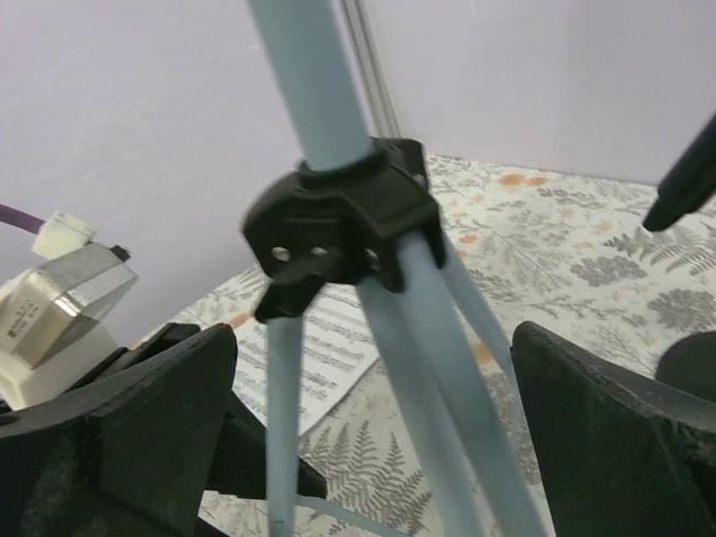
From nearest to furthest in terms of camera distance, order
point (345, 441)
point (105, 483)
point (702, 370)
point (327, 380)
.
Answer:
point (105, 483) < point (702, 370) < point (345, 441) < point (327, 380)

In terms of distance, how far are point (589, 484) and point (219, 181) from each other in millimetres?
724

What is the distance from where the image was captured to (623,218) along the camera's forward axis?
22.67 inches

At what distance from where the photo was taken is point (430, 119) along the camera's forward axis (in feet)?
2.778

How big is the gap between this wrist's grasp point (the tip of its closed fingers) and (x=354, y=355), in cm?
38.0

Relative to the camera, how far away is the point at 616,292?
48.2cm

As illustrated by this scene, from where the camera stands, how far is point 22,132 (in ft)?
1.897

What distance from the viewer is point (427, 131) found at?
0.868 m

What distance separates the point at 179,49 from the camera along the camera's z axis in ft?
2.173

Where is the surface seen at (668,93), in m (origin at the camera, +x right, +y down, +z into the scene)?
(0.358, -0.202, 0.541)

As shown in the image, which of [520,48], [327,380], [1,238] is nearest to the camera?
[327,380]

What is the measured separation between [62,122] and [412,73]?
52.1 cm

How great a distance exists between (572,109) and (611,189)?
120mm

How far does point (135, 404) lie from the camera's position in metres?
0.091

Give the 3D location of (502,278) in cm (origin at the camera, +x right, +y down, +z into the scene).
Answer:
(16.8, 1.1, 55.4)

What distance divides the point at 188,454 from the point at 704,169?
31.6 centimetres

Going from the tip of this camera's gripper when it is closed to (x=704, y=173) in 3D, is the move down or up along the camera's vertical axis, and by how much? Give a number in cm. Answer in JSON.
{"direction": "up", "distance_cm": 7.7}

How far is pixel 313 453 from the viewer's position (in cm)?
43.6

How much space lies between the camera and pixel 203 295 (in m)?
0.777

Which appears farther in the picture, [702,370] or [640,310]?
[640,310]

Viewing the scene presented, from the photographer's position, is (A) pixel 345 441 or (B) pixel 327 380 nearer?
(A) pixel 345 441

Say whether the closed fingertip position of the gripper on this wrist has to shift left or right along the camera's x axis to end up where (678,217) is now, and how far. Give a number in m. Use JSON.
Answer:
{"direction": "right", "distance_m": 0.213}

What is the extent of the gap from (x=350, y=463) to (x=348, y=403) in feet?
0.223

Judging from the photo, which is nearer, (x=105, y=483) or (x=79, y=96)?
(x=105, y=483)

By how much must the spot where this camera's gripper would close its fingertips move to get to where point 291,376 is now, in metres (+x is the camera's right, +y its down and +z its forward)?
(-0.029, 0.020, 0.032)

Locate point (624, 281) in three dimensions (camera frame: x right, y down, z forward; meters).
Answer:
(0.278, 0.013, 0.490)

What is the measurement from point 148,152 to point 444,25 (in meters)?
0.463
